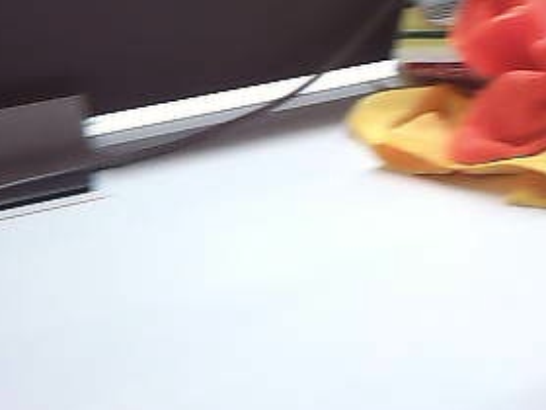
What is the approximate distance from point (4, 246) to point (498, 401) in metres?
0.38

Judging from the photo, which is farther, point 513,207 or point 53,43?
point 53,43

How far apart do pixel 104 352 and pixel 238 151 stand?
0.29 meters

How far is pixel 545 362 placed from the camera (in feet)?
1.39

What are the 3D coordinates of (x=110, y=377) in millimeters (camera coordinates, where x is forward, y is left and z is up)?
(482, 84, -89)

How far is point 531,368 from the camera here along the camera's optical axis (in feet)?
1.39

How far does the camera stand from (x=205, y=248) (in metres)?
0.60

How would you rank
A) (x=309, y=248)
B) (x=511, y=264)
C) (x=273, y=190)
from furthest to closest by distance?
(x=273, y=190) → (x=309, y=248) → (x=511, y=264)

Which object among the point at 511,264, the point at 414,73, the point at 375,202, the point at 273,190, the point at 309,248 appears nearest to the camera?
the point at 511,264

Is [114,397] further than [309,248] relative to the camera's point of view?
No

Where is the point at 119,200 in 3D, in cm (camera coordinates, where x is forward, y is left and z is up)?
(69.7, 11.6, 0.4)

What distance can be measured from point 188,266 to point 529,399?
252mm

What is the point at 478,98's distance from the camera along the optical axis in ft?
2.15

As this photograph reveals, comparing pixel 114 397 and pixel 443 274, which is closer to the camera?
pixel 114 397

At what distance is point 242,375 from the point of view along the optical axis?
46.0 centimetres

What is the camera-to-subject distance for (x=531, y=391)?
40.7cm

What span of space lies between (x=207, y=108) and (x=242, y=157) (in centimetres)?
11.5

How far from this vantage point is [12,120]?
2.549 ft

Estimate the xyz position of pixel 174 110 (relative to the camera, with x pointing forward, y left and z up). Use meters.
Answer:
(0.836, 0.091, 0.088)

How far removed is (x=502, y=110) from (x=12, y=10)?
0.41 m

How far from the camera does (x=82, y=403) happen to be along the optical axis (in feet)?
1.53

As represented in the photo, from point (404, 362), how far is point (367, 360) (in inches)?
0.76

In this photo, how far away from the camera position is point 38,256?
2.063 ft
